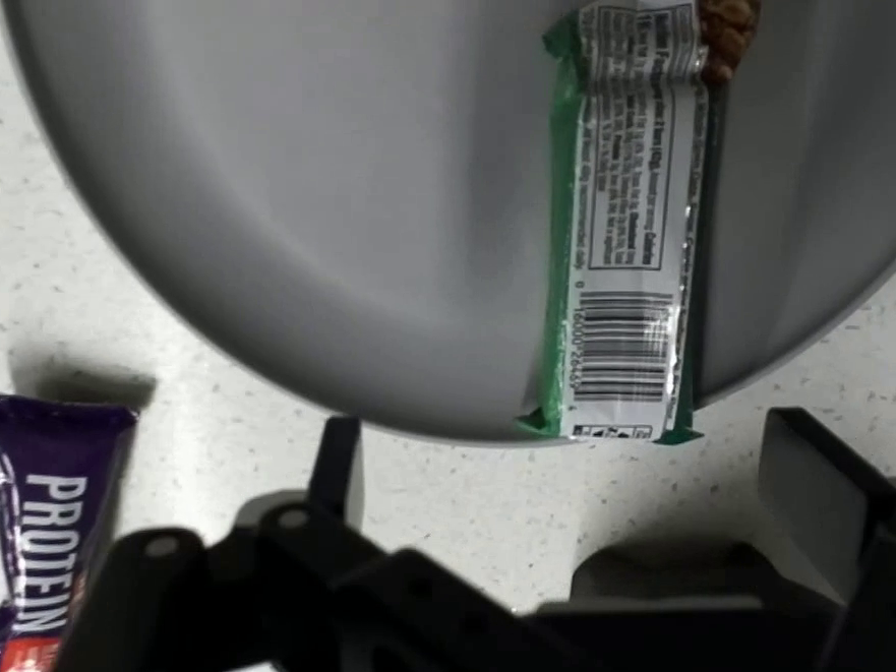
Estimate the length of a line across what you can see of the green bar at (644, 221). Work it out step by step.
Physical span ≈ 3.8 cm
Opposite edges: (551, 218), (695, 223)
Span in pixels = √((695 - 551)² + (223 - 218)²) = 144 px
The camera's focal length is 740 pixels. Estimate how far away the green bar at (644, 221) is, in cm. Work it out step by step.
Depth = focal length · physical span / span in pixels = 740 · 3.8 / 144 = 19.5 cm
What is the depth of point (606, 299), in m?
0.20
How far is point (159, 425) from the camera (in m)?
0.25
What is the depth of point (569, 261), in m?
0.20
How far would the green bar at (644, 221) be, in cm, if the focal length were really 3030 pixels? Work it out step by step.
Depth = focal length · physical span / span in pixels = 3030 · 3.8 / 144 = 80.0 cm
